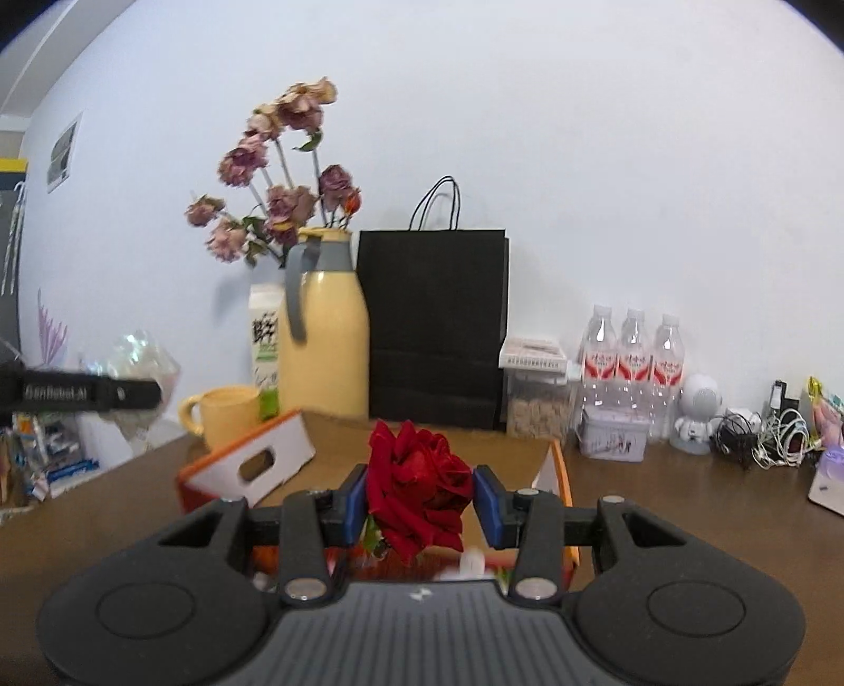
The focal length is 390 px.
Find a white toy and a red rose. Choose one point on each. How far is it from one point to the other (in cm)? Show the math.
White toy: pixel (699, 403), depth ≈ 54.8 cm
Red rose: pixel (417, 484), depth ≈ 12.0 cm
Difference in the image plane ≈ 47.3 cm
Depth difference = 54.8 - 12.0 = 42.8 cm
Straight-line distance = sqrt(difference in the image plane^2 + depth difference^2) = sqrt(47.3^2 + 42.8^2) = 63.8 cm
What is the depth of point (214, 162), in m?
0.794
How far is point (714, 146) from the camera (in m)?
0.485
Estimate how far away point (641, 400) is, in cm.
59.1
